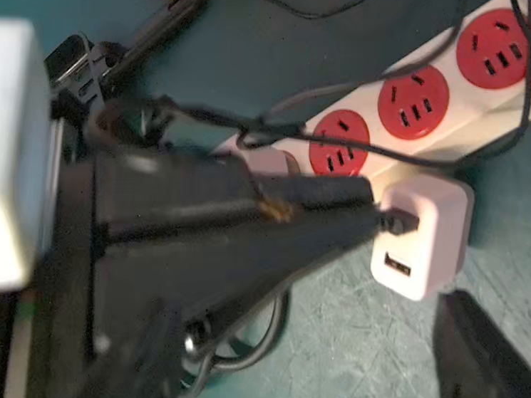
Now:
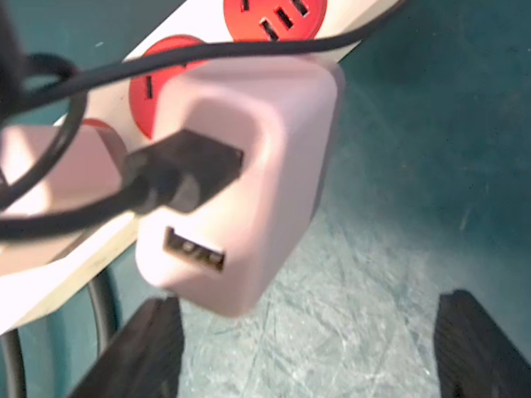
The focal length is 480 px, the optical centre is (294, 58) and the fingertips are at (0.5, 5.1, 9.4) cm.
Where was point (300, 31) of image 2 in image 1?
[424, 123]
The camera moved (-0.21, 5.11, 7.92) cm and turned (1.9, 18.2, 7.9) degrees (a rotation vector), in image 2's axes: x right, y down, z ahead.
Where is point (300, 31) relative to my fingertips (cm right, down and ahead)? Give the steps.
In image 1: (424, 123)
Lens distortion: small, but non-square pixels can throw off triangulation
Depth by eye ≈ 16.5 cm
Right of the camera = (x - centre x) × depth / focal length = (300 - 294) × 16.5 / 480 = 0.2 cm
Down from the camera = (y - centre y) × depth / focal length = (31 - 58) × 16.5 / 480 = -0.9 cm
From the fingertips = (right, down, depth) - fingertips = (0.2, -0.9, 16.5) - (0.5, 5.1, 9.4) = (-0.3, -6.0, 7.1) cm
If I closed now, would that point be between the fingertips? no
